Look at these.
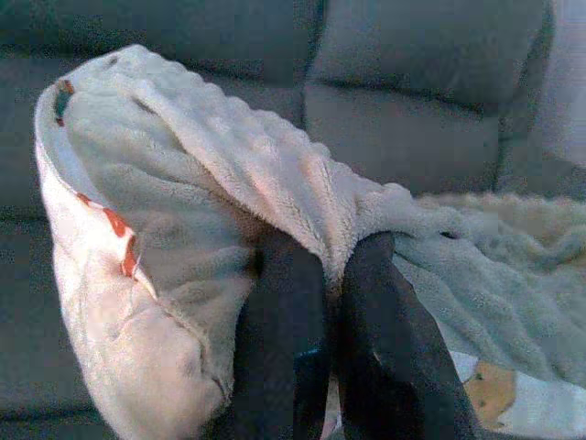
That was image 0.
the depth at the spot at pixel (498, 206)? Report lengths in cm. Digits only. 16.6
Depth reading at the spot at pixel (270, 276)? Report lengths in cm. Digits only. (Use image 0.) 7.3
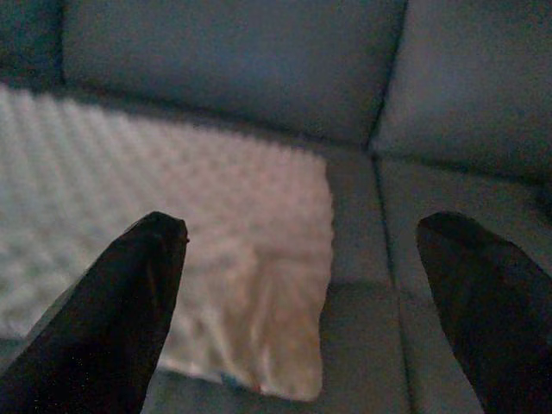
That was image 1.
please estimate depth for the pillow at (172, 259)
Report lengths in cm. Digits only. 8.8
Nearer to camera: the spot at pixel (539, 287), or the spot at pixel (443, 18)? spot at pixel (539, 287)
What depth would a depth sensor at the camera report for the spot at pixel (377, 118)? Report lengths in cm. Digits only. 52.2
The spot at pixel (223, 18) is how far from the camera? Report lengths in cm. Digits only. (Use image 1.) 47.8
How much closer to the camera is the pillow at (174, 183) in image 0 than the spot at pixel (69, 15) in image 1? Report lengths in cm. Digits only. 41.1
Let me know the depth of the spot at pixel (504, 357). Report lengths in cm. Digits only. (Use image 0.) 9.8
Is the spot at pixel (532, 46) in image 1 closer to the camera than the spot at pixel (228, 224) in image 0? no
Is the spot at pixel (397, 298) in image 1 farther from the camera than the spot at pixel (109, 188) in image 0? yes
